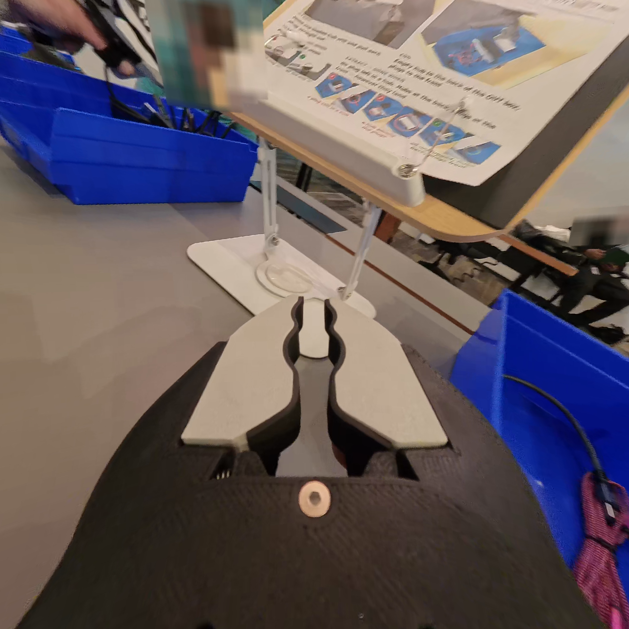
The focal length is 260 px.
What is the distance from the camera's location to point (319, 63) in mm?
253

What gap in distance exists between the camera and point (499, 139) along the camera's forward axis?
193mm

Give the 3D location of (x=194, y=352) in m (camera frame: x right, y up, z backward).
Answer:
(-0.101, -0.032, -0.223)

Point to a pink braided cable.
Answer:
(599, 531)

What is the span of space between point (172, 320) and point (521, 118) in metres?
0.321

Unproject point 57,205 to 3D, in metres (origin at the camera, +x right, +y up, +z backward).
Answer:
(-0.297, 0.126, -0.306)

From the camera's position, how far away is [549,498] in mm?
235

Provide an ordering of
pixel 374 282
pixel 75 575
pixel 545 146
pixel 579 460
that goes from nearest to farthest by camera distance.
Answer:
pixel 75 575
pixel 545 146
pixel 579 460
pixel 374 282

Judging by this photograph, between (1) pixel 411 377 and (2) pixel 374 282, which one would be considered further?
(2) pixel 374 282

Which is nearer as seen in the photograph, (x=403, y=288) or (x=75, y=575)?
(x=75, y=575)

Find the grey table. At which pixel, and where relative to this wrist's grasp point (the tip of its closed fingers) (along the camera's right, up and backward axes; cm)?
[85,306], offset (-19.0, -0.1, -7.4)

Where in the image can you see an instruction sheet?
(408, 68)

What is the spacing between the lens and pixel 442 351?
1.182 feet

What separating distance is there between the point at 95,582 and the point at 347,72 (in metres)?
0.338

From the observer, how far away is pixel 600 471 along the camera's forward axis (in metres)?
0.255

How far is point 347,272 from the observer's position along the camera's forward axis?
0.444 metres

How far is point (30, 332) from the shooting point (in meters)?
0.188

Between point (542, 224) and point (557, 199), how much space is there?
315 mm

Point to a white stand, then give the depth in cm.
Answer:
(231, 258), 34.3 cm

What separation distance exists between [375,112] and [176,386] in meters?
0.256

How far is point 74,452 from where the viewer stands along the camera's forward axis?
14.7 centimetres
